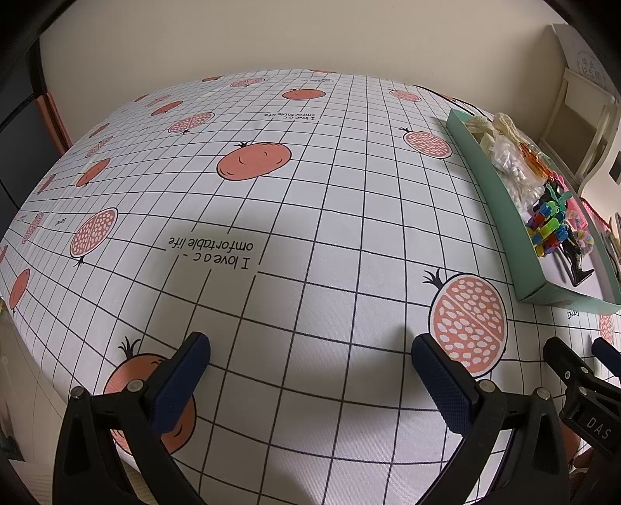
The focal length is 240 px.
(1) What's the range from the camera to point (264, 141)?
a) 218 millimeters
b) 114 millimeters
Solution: a) 218 millimeters
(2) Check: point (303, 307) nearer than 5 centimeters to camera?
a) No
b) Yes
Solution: a) No
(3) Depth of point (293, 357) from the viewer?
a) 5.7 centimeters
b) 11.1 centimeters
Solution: b) 11.1 centimeters
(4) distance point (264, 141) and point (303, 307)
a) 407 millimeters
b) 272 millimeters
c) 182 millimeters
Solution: c) 182 millimeters
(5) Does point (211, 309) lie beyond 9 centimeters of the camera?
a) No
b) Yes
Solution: b) Yes
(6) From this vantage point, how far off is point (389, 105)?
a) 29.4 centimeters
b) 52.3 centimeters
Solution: a) 29.4 centimeters
